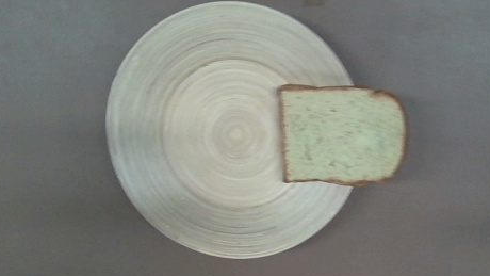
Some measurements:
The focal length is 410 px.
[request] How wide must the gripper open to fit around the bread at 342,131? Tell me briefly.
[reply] Something like 13.9 centimeters.
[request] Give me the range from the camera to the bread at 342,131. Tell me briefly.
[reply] Somewhere near 46.7 centimeters.
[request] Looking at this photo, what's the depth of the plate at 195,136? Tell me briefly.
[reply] Somewhere near 51.7 centimeters.
